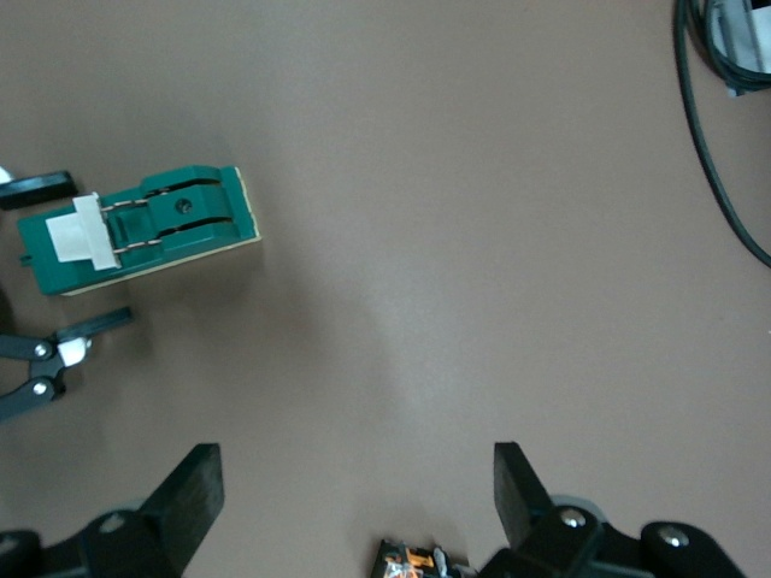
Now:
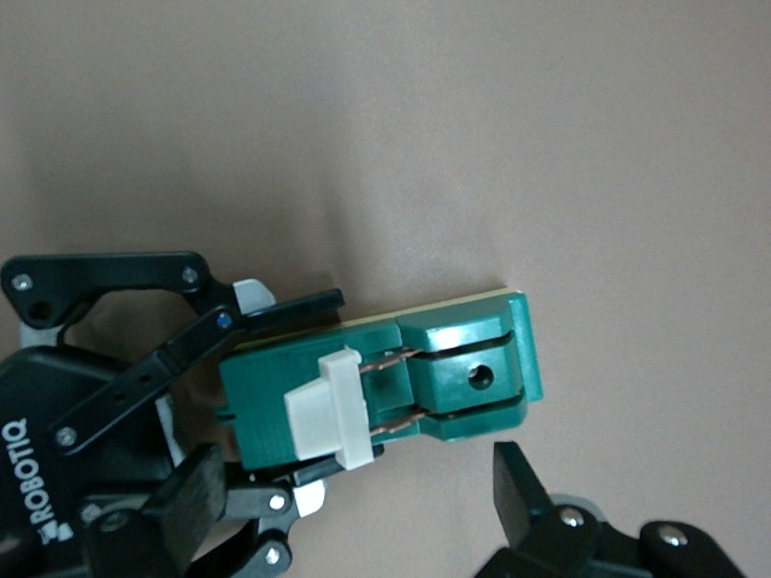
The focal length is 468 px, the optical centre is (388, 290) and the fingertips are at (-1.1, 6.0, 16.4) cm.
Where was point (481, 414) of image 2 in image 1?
[187, 230]
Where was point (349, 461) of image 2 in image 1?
[97, 265]
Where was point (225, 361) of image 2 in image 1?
[23, 219]
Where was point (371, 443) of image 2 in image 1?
[114, 253]
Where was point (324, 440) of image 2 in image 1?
[78, 251]
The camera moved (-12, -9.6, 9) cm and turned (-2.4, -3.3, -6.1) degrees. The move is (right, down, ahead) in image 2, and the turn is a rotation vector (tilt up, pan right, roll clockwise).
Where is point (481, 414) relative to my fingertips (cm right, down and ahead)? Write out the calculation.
In image 1: (187, 230)
Lens distortion: small
Corrected for the turn = (187, 230) rotated by (2.4, 3.3, 6.1) degrees = (225, 192)
Parallax in x = 225 - 481 = -256 px
Pixels from centre = 225 - 388 = -163 px
Depth = (focal length · move right - pixels from centre · move ahead) / parallax = (468 · (-12) - (-163) · 9) / (-256) = (-5616 - (-1467)) / (-256) = -4149 / (-256) = 16.2 cm
Right of the camera = (x - centre x) · depth / focal length = (481 - 388) · 16.2 / 468 = 3.2 cm
Down from the camera = (y - centre y) · depth / focal length = (414 - 290) · 16.2 / 468 = 4.3 cm
Offset = (right, down, depth) - fingertips = (3.2, 4.3, 16.2) - (-1.1, 6.0, 16.4) = (4.3, -1.7, -0.2) cm
Between the fingers? maybe
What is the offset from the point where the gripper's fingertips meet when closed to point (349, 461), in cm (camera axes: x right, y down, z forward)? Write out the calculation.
In image 1: (97, 265)
Lens distortion: small
Corrected for the turn = (97, 265) rotated by (2.4, 3.3, 6.1) degrees = (137, 218)
Parallax in y = 218 - 461 = -243 px
Pixels from centre = 218 - 290 = -72 px
Depth = (focal length · move down - pixels from centre · move ahead) / parallax = (468 · (-9.6) - (-72) · 9) / (-243) = (-4492.8 - (-648)) / (-243) = -3844.8 / (-243) = 15.8 cm
Right of the camera = (x - centre x) · depth / focal length = (349 - 388) · 15.8 / 468 = -1.3 cm
Down from the camera = (y - centre y) · depth / focal length = (461 - 290) · 15.8 / 468 = 5.8 cm
Offset = (right, down, depth) - fingertips = (-1.3, 5.8, 15.8) - (-1.1, 6.0, 16.4) = (-0.2, -0.2, -0.6) cm
Between the fingers? yes
